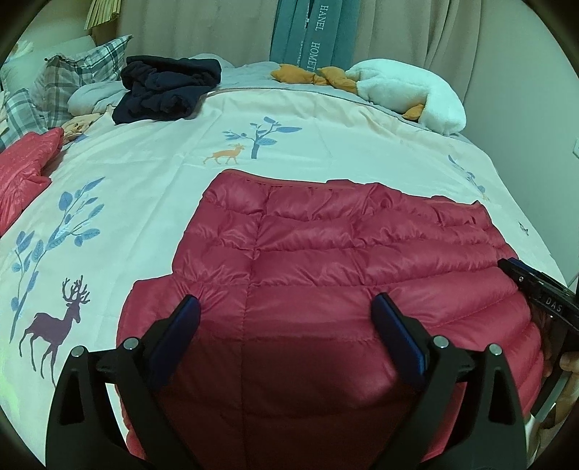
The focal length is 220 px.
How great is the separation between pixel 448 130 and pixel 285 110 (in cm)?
59.4

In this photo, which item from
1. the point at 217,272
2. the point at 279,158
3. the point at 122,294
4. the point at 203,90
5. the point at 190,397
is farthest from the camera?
the point at 203,90

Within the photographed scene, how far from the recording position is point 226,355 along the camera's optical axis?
0.281 ft

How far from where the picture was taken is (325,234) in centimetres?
13.0

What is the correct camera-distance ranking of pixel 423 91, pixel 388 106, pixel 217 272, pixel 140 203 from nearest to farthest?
pixel 217 272 → pixel 140 203 → pixel 423 91 → pixel 388 106

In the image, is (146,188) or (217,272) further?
(146,188)

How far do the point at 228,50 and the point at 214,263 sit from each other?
1.359m

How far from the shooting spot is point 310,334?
8.7cm

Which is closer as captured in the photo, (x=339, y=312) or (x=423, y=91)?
(x=339, y=312)

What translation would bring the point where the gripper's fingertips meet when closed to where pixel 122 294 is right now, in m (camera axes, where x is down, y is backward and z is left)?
(0.016, -0.018, 0.141)

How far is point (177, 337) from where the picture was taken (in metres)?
0.078

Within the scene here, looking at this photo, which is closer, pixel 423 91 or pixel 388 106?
pixel 423 91

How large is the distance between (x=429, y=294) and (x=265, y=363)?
0.090 meters

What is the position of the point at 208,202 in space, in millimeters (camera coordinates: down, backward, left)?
(-25, -161, 60)

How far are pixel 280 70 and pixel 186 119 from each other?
1.578 feet

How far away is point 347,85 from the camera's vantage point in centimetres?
62.5

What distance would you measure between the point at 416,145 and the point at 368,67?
0.343 meters

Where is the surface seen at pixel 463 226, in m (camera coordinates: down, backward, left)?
(-0.008, -0.163, -0.167)

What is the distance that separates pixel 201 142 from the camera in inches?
14.17

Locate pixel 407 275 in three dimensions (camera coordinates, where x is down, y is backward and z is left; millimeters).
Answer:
(22, -109, -66)

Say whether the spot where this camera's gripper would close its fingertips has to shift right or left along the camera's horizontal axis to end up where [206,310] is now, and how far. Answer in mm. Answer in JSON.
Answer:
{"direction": "left", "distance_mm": 40}

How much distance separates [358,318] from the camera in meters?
0.094

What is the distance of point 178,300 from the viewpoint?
0.104 metres

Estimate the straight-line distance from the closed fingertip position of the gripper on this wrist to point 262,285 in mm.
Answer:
31

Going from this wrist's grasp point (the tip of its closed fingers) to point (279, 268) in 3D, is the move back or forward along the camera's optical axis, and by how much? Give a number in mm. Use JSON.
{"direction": "back", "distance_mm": 21}

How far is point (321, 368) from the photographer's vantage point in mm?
82

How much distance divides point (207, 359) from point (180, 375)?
1.6 cm
